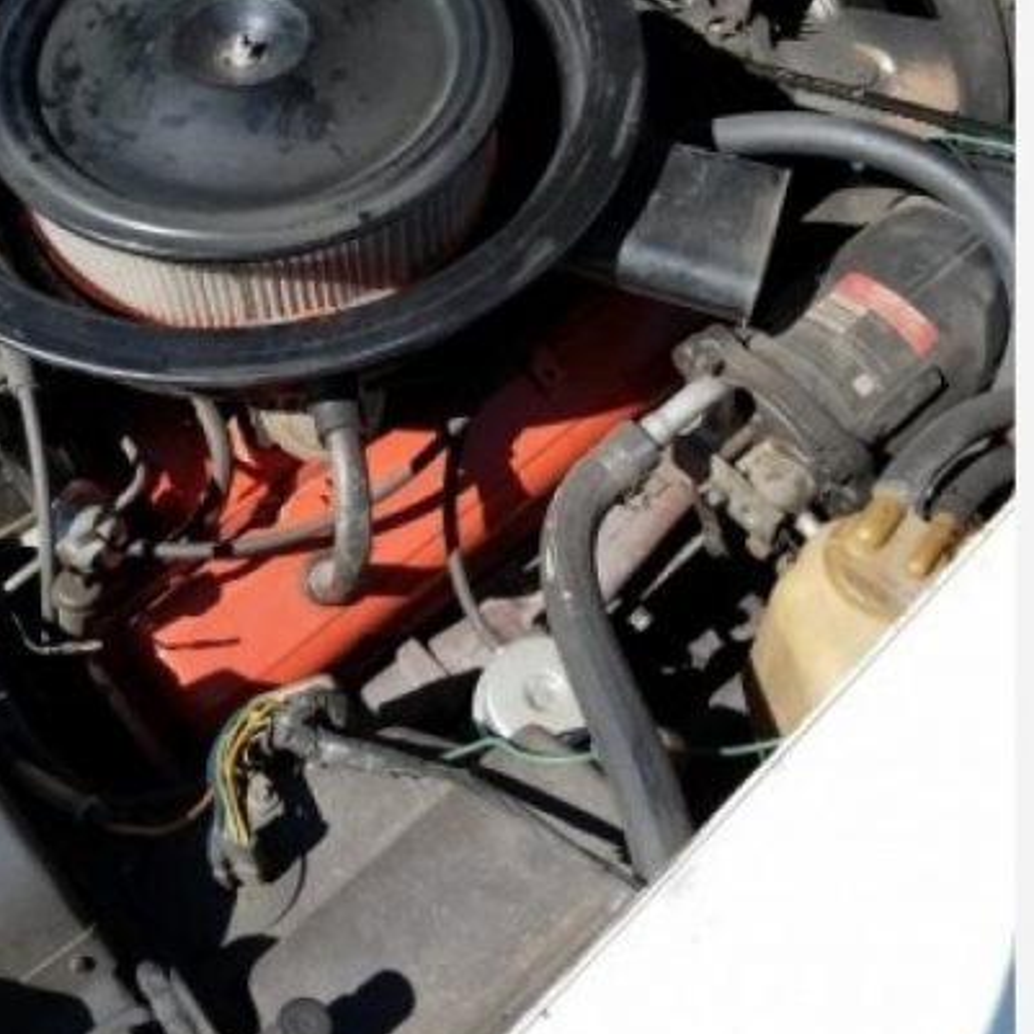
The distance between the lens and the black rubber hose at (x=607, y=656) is 1094 millimetres.
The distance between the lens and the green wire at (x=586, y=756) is 1127 millimetres.
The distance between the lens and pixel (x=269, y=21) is 1193 millimetres.
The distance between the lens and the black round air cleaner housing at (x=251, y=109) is 1159 millimetres.
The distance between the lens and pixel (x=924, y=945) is 933 millimetres.
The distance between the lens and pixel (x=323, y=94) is 1163 millimetres.
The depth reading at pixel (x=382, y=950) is 1070 millimetres.
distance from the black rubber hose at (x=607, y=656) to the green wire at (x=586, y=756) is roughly 68 millimetres
